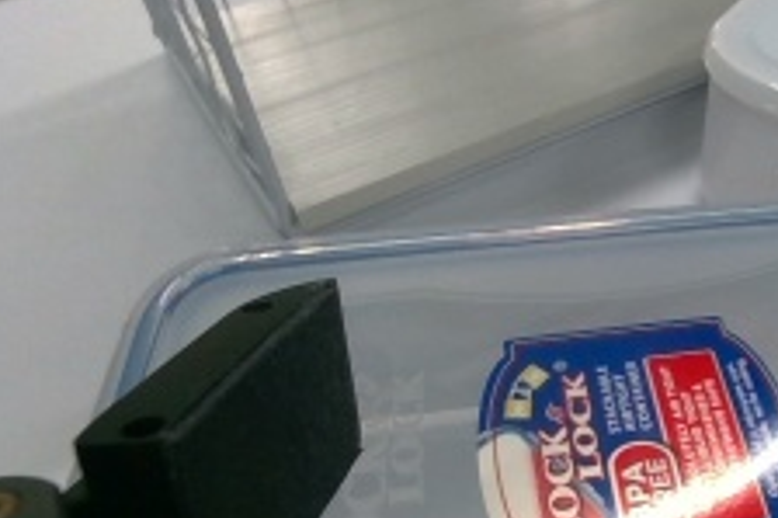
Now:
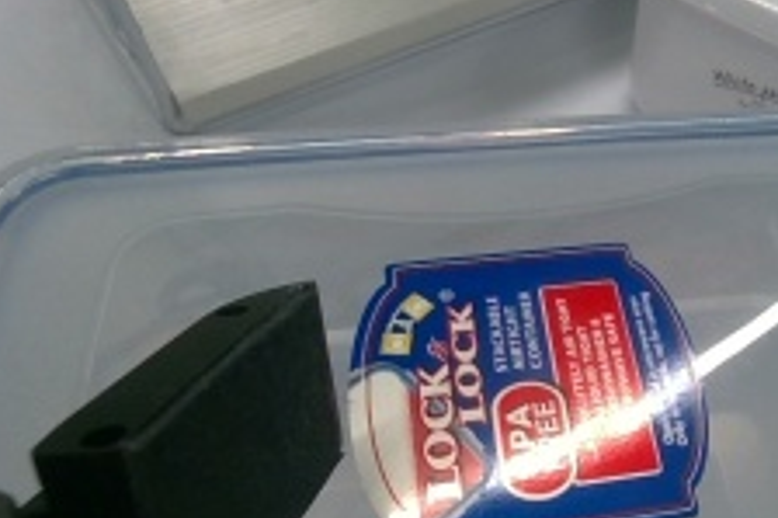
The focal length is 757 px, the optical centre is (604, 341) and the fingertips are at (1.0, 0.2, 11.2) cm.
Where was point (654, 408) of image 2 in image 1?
[758, 464]
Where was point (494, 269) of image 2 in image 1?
[602, 341]
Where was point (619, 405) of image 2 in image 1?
[726, 461]
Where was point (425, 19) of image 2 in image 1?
[511, 132]
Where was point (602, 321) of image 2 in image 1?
[704, 386]
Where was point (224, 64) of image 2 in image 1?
[334, 177]
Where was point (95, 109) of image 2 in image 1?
[222, 221]
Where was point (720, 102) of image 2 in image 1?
out of view
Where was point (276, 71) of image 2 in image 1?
[381, 181]
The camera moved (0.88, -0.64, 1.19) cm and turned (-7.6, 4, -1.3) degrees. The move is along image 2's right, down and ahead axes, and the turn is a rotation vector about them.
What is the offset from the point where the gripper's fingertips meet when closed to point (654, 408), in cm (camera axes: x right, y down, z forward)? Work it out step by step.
In image 1: (758, 464)
Lens distortion: small
With the camera's turn undone = (758, 464) rotated by (7.6, -4, 1.3) degrees = (700, 364)
Disparity in x = 700 - 654 = 46 px
Pixels from centre = 700 - 604 = 96 px
Depth = (focal length * move right - pixels from centre * move ahead) / disparity = (757 * 0.88 - 96 * 1.19) / 46 = (666.16 - 114.24) / 46 = 551.92 / 46 = 12.0 cm
Right of the camera = (x - centre x) * depth / focal length = (654 - 604) * 12.0 / 757 = 0.8 cm
Down from the camera = (y - centre y) * depth / focal length = (408 - 341) * 12.0 / 757 = 1.1 cm
From the fingertips = (right, down, depth) - fingertips = (0.8, 1.1, 12.0) - (1.0, 0.2, 11.2) = (-0.2, 0.9, 0.8) cm
Would the fingertips close on that exact spot? maybe
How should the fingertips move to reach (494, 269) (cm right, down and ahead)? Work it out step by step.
In image 1: (602, 341)
Lens distortion: small
With the camera's turn undone = (602, 341) rotated by (7.6, -4, 1.3) degrees = (550, 239)
Disparity in x = 550 - 494 = 56 px
Pixels from centre = 550 - 604 = -54 px
Depth = (focal length * move right - pixels from centre * move ahead) / disparity = (757 * 0.88 - (-54) * 1.19) / 56 = (666.16 - (-64.26)) / 56 = 730.42 / 56 = 13.0 cm
Right of the camera = (x - centre x) * depth / focal length = (494 - 604) * 13.0 / 757 = -1.9 cm
Down from the camera = (y - centre y) * depth / focal length = (269 - 341) * 13.0 / 757 = -1.2 cm
From the fingertips = (right, down, depth) - fingertips = (-1.9, -1.2, 13.0) - (1.0, 0.2, 11.2) = (-2.9, -1.4, 1.8) cm
Would the fingertips close on that exact spot? no
